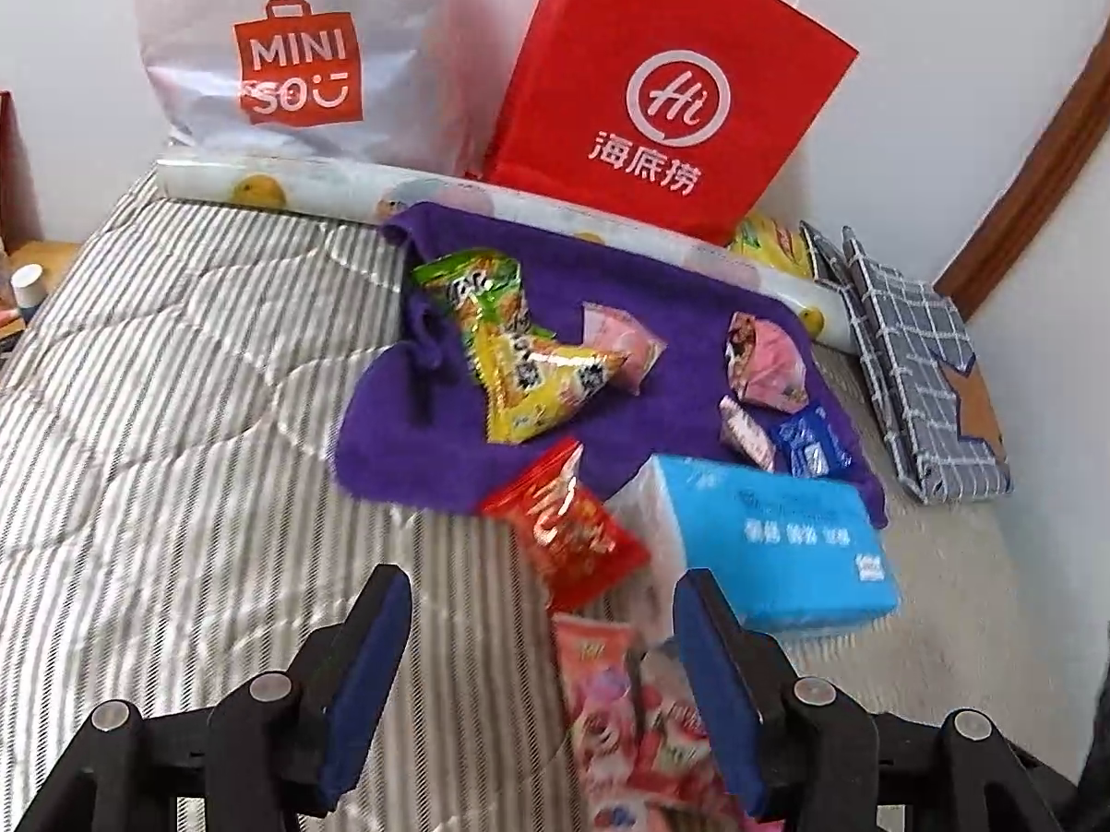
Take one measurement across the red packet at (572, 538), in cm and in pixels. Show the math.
True size ~ 6.8 cm
Opposite edges: (525, 471), (608, 589)
Size in the image = sqrt((608 - 525)**2 + (589 - 471)**2) = 144 px
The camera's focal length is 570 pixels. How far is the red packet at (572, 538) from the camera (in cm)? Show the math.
Distance = focal length * true size / size in the image = 570 * 6.8 / 144 = 26.9 cm
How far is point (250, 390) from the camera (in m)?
0.275
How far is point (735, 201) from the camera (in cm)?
45.6
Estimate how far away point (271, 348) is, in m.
0.297
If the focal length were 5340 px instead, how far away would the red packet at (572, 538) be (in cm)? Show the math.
Distance = focal length * true size / size in the image = 5340 * 6.8 / 144 = 252.2 cm
